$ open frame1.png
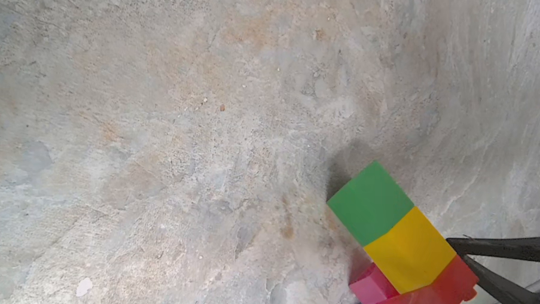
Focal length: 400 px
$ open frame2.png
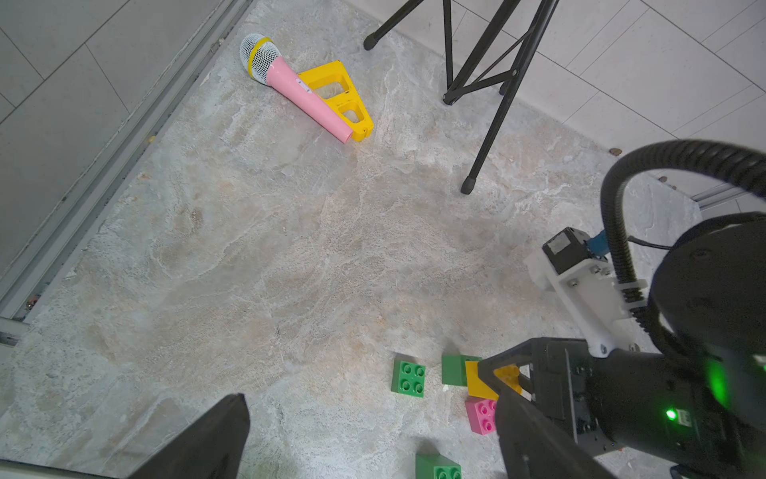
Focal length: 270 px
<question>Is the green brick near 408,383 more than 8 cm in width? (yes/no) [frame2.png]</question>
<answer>no</answer>
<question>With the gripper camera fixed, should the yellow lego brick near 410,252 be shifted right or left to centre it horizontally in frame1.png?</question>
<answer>left</answer>
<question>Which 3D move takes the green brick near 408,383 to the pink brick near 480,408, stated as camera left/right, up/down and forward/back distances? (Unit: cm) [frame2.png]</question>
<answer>right by 8.5 cm, down by 3.4 cm and forward by 1.5 cm</answer>
